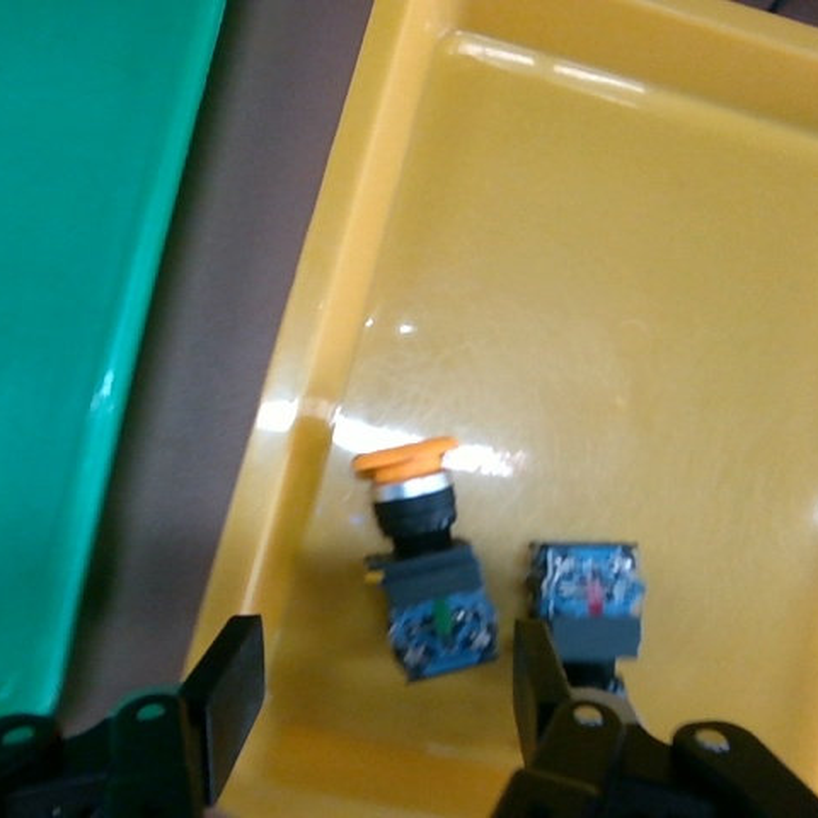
Along the camera's viewing axis, the yellow tray located at <641, 247> is 27 centimetres out.
The end effector reaches the green tray located at <40, 115> with its fingertips after moving 14 centimetres left, 16 centimetres up and 11 centimetres forward.
Along its own axes, the gripper should go toward the yellow tray located at <641, 247> by 10 centimetres right and 11 centimetres up.
The approach-axis offset between the TCP and the yellow-orange cap located at <409, 460> is 7 centimetres.
Relative to where the gripper currently aims, the yellow-orange cap located at <409, 460> lies 0 centimetres right and 3 centimetres up.
